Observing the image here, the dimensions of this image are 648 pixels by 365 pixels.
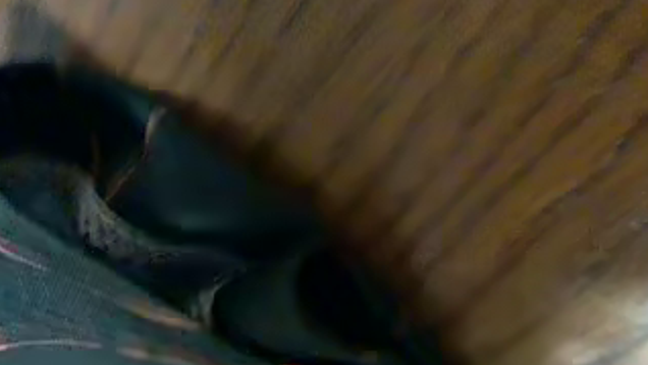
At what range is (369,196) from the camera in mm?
81

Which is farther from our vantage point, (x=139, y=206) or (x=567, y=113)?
(x=139, y=206)

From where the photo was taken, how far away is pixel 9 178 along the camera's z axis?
0.097 m

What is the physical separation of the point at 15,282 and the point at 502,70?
0.078 m

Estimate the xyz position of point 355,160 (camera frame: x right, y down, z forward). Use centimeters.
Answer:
(0.4, -0.3, 8.0)

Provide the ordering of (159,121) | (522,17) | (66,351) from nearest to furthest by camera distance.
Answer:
(522,17) → (159,121) → (66,351)

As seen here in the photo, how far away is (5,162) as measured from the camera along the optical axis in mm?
97

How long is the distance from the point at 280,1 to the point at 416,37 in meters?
0.016

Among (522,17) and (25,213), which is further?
(25,213)

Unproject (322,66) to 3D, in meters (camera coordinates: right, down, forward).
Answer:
(0.000, -0.013, 0.076)

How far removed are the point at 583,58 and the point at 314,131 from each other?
0.032 metres

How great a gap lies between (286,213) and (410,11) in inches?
1.15

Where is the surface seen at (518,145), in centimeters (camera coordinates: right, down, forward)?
(2.1, -0.4, 7.0)

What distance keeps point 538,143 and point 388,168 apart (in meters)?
0.018

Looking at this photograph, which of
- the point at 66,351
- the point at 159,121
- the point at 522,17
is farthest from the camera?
the point at 66,351

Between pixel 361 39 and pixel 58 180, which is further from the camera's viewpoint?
pixel 58 180

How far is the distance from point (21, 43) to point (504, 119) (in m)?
0.062

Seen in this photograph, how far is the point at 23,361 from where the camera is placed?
0.112m

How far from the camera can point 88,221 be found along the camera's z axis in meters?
0.096

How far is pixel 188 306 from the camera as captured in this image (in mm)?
95

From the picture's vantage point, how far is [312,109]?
0.079 metres

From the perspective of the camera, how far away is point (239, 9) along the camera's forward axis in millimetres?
78

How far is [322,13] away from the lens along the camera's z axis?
74 millimetres
